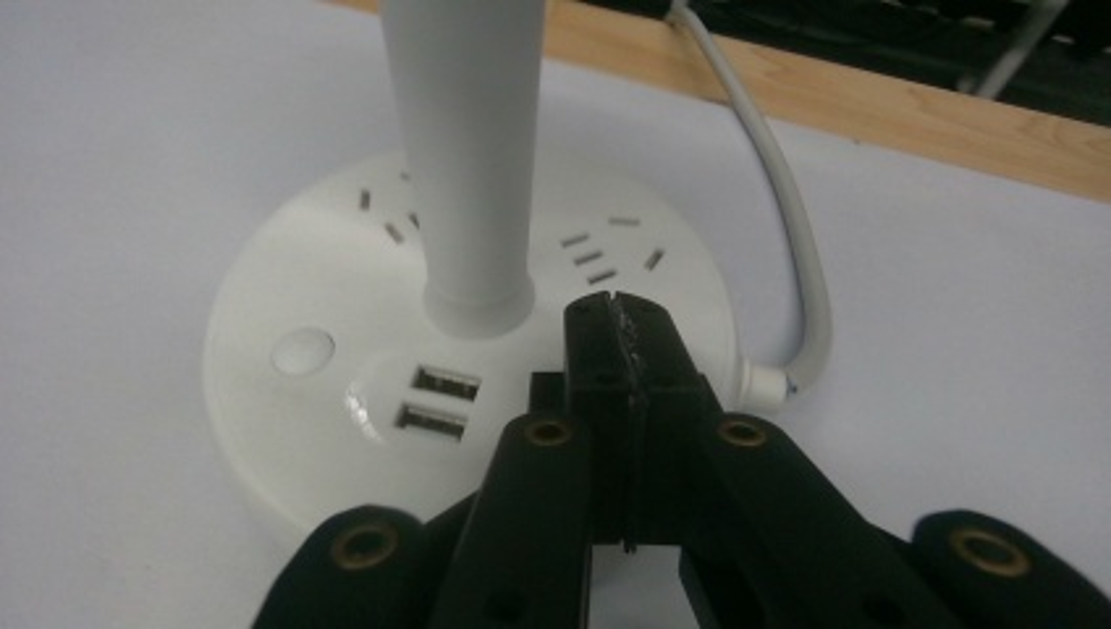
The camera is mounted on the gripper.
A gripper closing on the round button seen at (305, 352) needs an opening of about 1.1cm.
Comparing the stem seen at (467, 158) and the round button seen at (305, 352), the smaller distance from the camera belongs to the stem.
